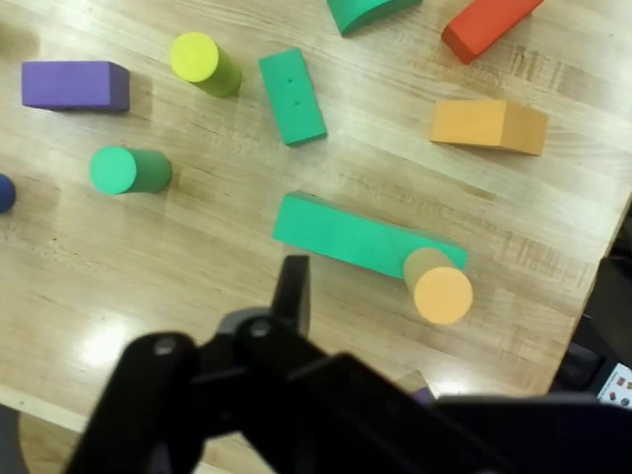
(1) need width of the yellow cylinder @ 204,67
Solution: 3.4 cm
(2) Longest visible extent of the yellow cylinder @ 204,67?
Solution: 6.3 cm
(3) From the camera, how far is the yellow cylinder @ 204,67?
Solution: 39.8 cm
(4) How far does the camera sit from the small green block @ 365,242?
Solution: 40.4 cm
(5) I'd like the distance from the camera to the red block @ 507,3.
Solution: 42.3 cm
